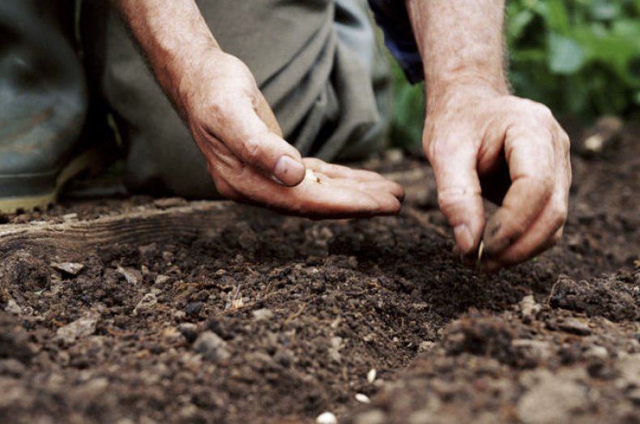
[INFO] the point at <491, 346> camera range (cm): 69.1
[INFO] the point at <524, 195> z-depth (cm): 75.7
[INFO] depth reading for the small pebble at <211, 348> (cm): 70.6
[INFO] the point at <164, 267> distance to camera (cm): 88.9
